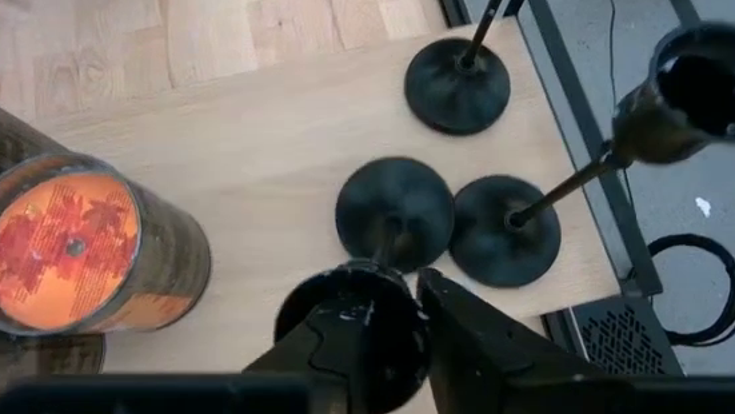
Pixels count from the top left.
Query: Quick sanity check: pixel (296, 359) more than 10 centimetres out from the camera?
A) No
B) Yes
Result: A
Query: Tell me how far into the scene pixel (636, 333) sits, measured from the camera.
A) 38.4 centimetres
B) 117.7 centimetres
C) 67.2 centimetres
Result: C
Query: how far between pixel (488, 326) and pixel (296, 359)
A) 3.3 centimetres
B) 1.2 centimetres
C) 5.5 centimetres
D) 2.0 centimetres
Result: A
